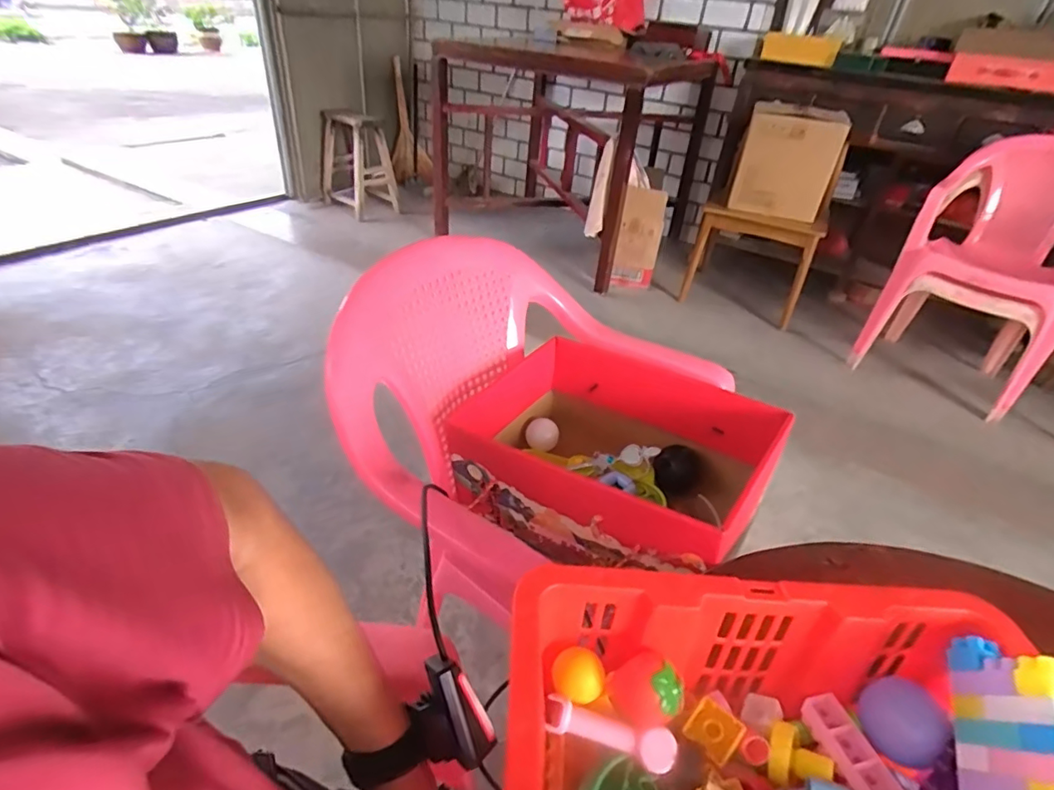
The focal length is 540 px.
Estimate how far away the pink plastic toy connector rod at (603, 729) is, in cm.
35.8
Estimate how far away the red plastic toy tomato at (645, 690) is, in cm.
36.7
